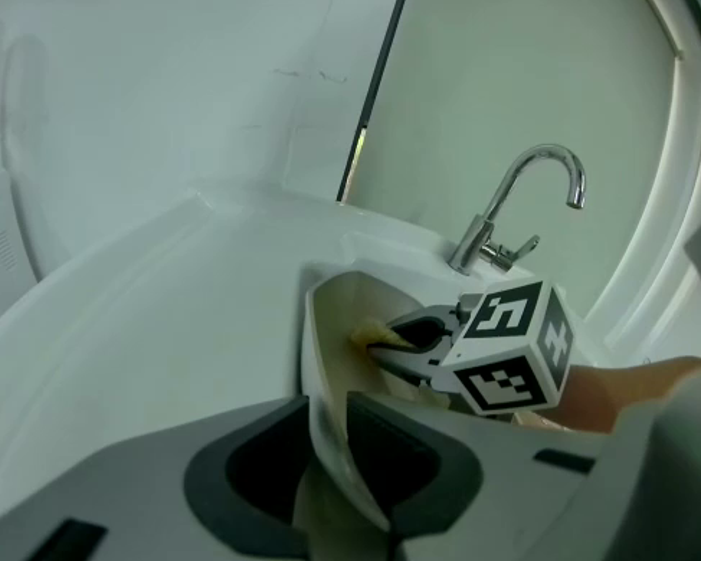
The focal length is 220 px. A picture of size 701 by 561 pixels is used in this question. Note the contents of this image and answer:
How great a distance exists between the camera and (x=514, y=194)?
551mm

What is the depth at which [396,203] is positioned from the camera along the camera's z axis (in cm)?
53.6

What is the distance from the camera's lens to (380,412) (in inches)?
3.29

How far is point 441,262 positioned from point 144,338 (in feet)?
1.44

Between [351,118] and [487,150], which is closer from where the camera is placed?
[351,118]

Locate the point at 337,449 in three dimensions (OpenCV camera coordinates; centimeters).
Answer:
(-0.5, 8.7, 9.4)

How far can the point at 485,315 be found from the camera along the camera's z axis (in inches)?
5.98

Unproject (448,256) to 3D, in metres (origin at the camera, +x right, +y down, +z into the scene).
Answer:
(0.194, -0.047, 0.416)

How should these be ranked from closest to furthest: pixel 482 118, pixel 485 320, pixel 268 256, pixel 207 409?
pixel 207 409
pixel 485 320
pixel 268 256
pixel 482 118

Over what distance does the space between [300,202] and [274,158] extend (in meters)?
0.09

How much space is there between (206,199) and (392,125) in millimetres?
427

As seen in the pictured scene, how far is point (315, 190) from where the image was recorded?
0.35 meters

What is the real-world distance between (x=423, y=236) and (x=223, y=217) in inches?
13.98

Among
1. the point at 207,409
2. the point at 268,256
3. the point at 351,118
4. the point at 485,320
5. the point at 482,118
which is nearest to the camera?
the point at 207,409

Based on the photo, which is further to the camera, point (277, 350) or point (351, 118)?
point (351, 118)

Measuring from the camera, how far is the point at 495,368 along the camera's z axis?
0.389 feet

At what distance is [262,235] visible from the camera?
0.29 m

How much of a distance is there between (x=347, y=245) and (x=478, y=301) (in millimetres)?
210

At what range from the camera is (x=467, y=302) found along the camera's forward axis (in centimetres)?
18.4

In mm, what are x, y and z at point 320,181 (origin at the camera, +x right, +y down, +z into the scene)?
(-49, -168, 349)

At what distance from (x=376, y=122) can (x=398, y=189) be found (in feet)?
0.54

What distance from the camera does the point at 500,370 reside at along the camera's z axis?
4.62 inches

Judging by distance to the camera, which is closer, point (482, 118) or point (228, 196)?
point (228, 196)
